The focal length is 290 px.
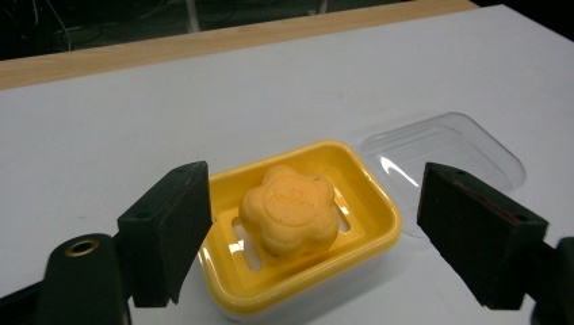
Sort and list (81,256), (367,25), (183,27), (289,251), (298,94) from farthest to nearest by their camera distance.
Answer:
(183,27), (367,25), (298,94), (289,251), (81,256)

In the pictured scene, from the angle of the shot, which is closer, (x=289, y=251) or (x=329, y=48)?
(x=289, y=251)

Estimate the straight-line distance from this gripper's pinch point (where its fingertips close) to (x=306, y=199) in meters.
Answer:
0.074

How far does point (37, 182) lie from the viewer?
0.229m

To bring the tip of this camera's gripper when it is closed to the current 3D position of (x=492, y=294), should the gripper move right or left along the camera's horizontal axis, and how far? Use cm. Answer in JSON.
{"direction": "right", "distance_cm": 3.8}

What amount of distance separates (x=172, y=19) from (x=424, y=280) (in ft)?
5.553

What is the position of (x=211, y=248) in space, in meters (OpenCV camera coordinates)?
(-0.046, 0.052, 0.178)

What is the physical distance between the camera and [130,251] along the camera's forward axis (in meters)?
0.063

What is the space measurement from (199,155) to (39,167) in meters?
0.127

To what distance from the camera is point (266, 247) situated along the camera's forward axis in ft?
0.566

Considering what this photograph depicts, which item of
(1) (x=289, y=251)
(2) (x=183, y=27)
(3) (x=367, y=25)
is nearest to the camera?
(1) (x=289, y=251)

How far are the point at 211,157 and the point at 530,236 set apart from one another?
229mm

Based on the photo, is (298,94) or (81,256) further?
(298,94)

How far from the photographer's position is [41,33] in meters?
1.349

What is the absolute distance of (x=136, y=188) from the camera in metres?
0.232

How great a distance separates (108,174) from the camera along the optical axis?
23.9cm

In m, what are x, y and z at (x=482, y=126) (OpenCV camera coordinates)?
(0.210, -0.039, 0.313)

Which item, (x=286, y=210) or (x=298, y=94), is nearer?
(x=286, y=210)

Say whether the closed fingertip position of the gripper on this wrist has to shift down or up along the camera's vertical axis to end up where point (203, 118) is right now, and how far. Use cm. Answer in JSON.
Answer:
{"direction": "up", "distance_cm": 5.1}

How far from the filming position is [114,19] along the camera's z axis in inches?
58.15

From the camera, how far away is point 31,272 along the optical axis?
0.618ft

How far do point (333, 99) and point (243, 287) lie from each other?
8.47 inches

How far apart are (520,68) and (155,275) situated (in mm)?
500

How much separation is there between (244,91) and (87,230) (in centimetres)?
19.2

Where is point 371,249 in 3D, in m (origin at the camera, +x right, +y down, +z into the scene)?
(0.052, 0.053, 0.180)

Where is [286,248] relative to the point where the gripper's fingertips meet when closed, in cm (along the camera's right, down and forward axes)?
(-1.0, 4.2, 5.6)

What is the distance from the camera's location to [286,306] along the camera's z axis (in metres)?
0.188
